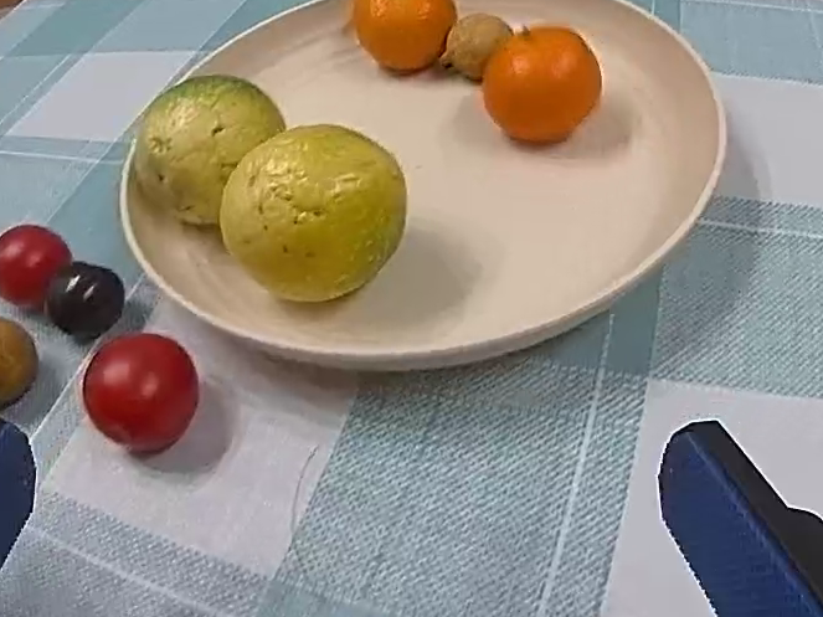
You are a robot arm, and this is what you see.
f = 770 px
**Question:** If columns are counted from the image's left edge, is the green-yellow fruit seen at (314, 209)'s column number minus the tangerine seen at (543, 81)'s positive or negative?
**Answer:** negative

**Question:** If a marble started at the tangerine seen at (543, 81) and rolled straight toward the left edge of the photo, would it cross the photo's centre line?
**Answer:** yes

